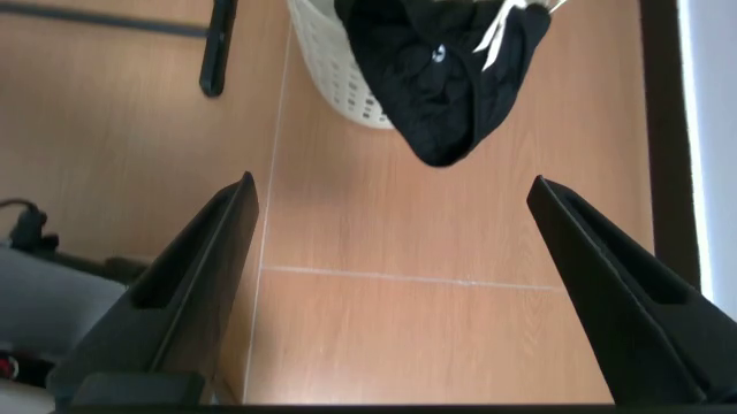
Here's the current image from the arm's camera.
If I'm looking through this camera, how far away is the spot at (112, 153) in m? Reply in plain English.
The spot at (112, 153) sits 0.69 m from the camera.
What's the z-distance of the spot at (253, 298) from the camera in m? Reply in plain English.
In this image, the depth of the spot at (253, 298) is roughly 0.67 m.
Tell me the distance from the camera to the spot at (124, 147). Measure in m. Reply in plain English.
The depth at the spot at (124, 147) is 0.70 m.
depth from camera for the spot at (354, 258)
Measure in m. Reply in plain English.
Seen from the camera, the spot at (354, 258) lies at a depth of 0.70 m.
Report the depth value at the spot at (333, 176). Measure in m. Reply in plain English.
The camera is separated from the spot at (333, 176) by 0.73 m.
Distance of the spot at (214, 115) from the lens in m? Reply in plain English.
In this image, the depth of the spot at (214, 115) is roughly 0.73 m.
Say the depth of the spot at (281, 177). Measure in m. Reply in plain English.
From where the picture was taken, the spot at (281, 177) is about 0.72 m away.
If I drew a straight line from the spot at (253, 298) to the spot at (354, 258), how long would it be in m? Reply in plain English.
The straight-line distance between the spot at (253, 298) and the spot at (354, 258) is 0.19 m.
